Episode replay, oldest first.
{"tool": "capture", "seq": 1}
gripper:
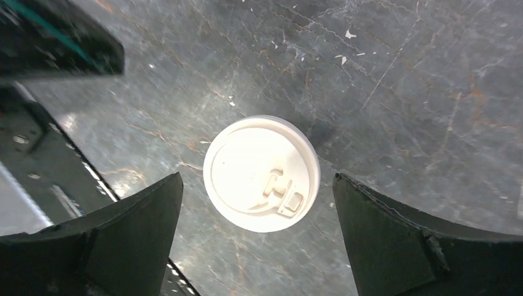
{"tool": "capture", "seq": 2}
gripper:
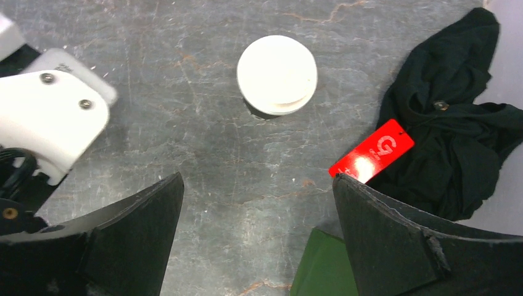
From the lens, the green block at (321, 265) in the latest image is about 31.3 cm away.
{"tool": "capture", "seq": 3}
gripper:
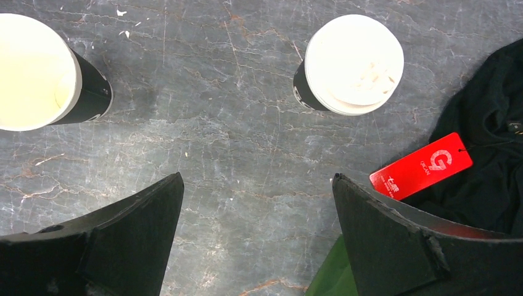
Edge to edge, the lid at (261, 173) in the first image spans 9.0 cm.
